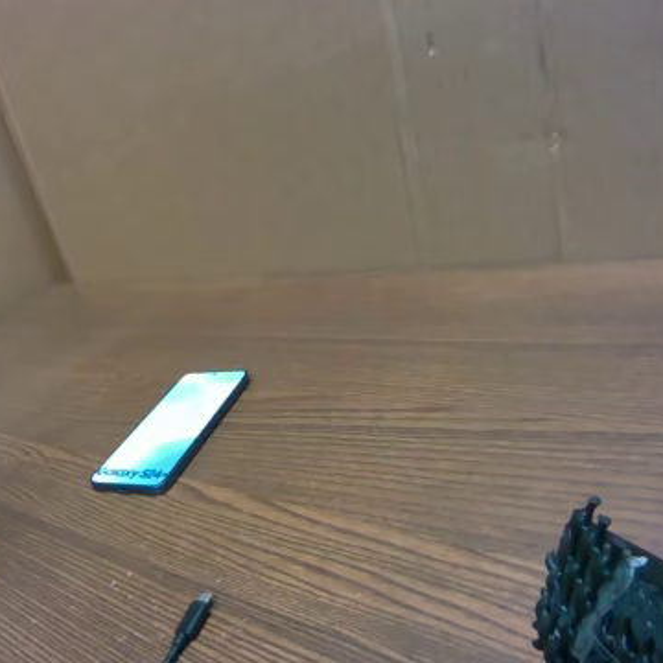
(1) Along the approach vector, what's the offset from the TCP to the phone?
Solution: Estimated 302 mm.
(2) Determine if the phone is positioned left of the end effector.
Solution: Yes
